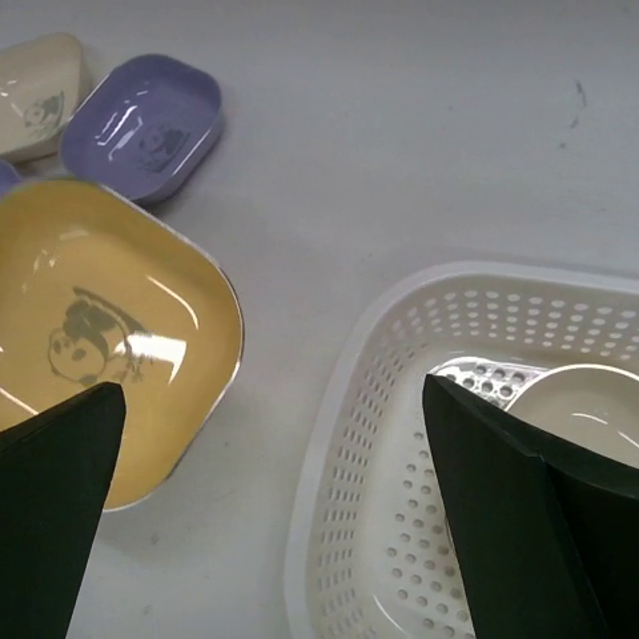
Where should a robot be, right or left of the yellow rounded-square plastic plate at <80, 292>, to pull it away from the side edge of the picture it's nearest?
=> Right.
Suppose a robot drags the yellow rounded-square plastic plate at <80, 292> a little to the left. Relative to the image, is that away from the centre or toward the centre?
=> Away from the centre.
